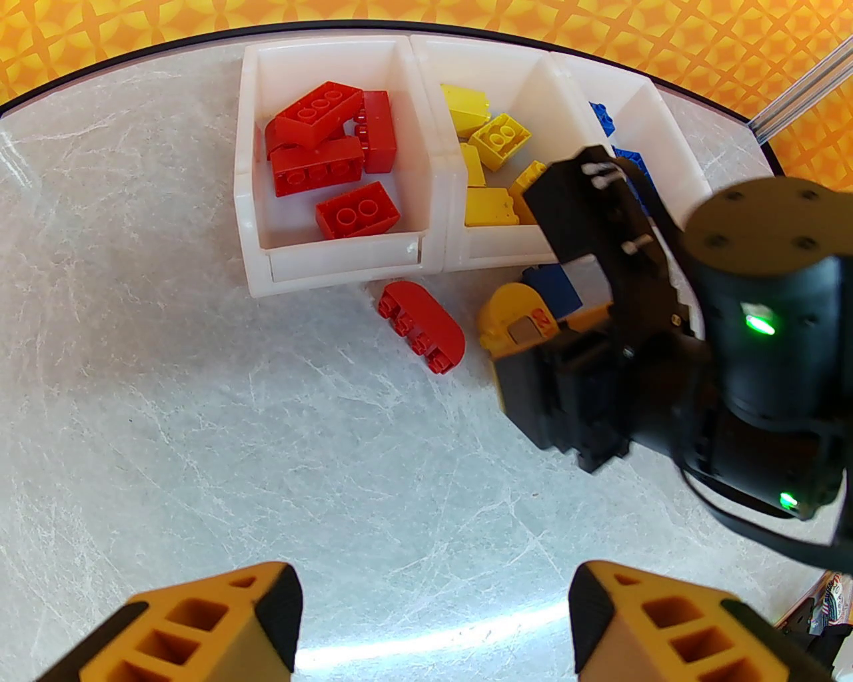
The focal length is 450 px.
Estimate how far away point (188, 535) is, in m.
0.236
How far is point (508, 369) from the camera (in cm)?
23.1
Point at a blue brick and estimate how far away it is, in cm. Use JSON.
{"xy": [549, 280], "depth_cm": 31.1}
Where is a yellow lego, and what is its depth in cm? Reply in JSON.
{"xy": [502, 136], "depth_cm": 32.7}
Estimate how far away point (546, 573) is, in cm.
27.9
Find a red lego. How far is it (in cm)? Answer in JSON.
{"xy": [416, 316], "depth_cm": 26.6}
